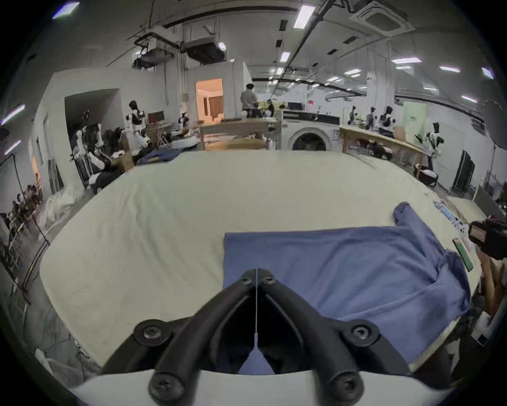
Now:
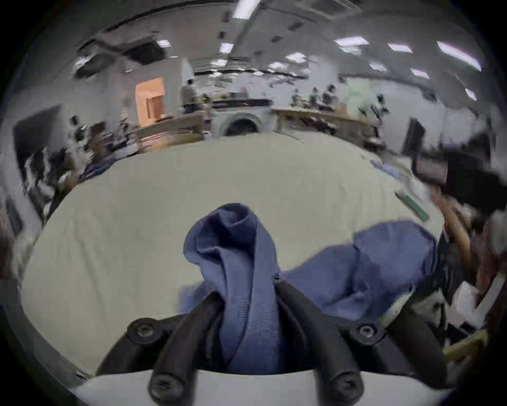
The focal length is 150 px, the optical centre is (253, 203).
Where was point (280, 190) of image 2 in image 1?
[377, 220]
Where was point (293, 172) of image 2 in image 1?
[381, 202]
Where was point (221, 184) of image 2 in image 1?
[323, 203]
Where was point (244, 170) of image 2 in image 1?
[339, 191]
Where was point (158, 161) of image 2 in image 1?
[238, 162]
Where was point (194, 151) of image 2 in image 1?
[276, 160]
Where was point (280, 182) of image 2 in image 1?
[373, 211]
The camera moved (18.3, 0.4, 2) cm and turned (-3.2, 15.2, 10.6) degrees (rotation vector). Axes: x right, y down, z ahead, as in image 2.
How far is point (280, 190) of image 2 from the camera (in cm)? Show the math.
Same point in image 1: (377, 220)
Lens distortion: too large to triangulate
Depth: about 40.2 cm
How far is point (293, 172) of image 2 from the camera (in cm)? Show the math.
Same point in image 1: (381, 202)
Lens distortion: too large to triangulate
Depth: about 48.8 cm
